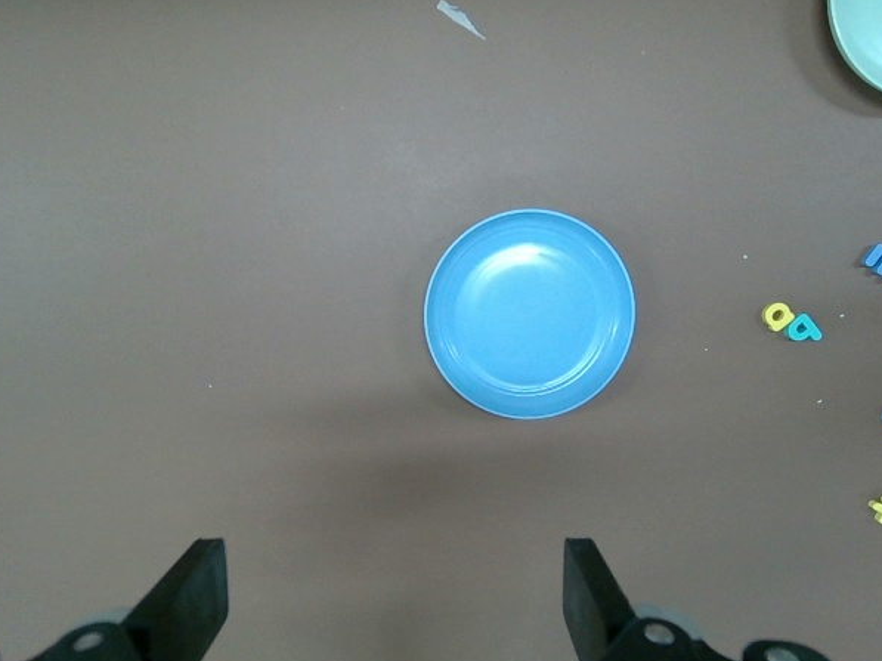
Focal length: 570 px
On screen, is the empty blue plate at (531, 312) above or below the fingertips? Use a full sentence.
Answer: In the picture, the empty blue plate at (531, 312) is above the fingertips.
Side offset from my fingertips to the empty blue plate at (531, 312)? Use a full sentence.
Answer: To line the gripper up with the empty blue plate, it needs to move 10.4 centimetres right.
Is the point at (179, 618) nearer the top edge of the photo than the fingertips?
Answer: No.
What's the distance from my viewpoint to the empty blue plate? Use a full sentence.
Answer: The photo places the empty blue plate at a depth of 55.3 centimetres.
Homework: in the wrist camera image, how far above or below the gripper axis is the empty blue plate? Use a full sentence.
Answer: Seen from the wrist camera, the empty blue plate sits off the gripper axis vertically, at 4.9 centimetres up.
